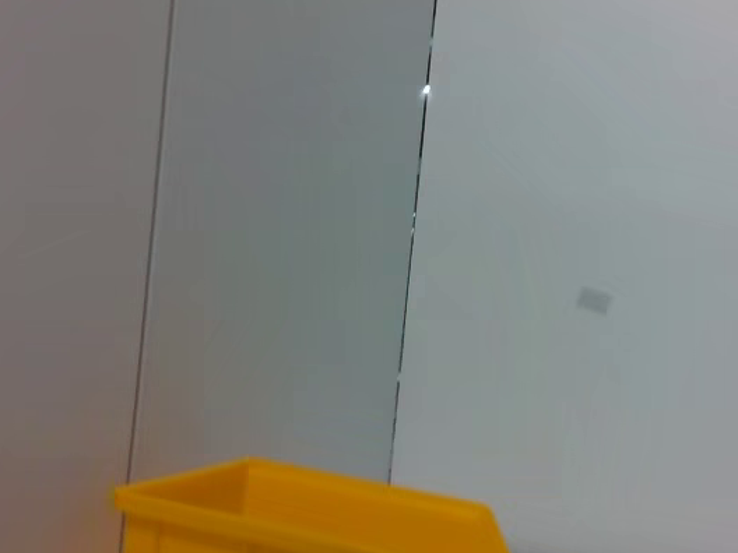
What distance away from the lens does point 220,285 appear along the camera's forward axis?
0.63 m

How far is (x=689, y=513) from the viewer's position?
795 mm

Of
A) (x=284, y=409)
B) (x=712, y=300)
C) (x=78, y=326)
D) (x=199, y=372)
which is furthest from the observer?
(x=712, y=300)

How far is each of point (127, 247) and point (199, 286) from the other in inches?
3.00

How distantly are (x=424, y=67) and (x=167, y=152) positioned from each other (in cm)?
41.6

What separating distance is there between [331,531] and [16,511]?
195 mm

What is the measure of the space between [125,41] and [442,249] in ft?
1.48

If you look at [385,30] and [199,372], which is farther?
[385,30]

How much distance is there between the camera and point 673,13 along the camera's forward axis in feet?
2.73

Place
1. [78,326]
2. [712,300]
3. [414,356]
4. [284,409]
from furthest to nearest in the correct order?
[414,356] → [712,300] → [284,409] → [78,326]

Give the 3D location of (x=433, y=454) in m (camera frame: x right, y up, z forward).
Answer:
(0.069, -0.189, 0.894)

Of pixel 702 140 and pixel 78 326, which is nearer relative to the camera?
pixel 78 326

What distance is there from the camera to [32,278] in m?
0.48

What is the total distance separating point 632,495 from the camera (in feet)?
2.67

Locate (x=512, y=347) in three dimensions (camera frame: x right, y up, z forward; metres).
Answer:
(0.147, -0.073, 0.870)

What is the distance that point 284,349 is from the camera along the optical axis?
0.71m

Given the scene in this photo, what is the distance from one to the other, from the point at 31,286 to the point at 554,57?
23.21 inches

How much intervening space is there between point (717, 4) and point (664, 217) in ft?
0.67

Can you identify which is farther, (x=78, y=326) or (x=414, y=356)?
(x=414, y=356)

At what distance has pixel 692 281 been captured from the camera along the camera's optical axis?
809mm

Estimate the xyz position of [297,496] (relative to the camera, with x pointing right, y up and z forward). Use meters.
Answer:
(-0.049, -0.150, 0.575)

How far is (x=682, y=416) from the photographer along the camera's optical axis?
2.635 feet

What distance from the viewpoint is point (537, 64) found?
2.887 feet
